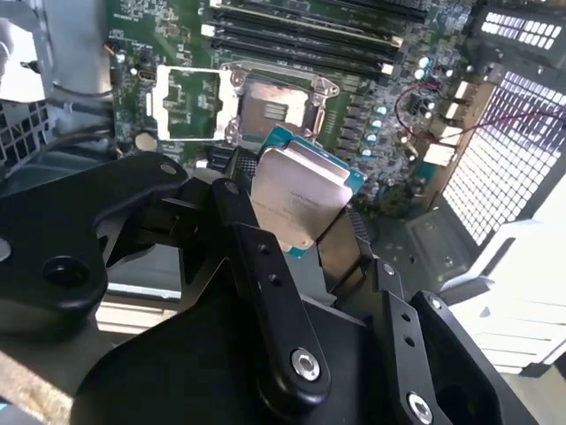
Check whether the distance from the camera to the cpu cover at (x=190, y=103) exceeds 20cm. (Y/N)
Y.
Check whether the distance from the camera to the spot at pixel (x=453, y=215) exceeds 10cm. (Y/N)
Y.
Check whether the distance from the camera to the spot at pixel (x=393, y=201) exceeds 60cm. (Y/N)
N.
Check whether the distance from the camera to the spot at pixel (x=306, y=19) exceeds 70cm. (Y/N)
N.
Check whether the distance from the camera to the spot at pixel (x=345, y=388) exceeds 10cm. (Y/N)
N.
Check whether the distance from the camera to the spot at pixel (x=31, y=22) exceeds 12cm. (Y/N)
Y.
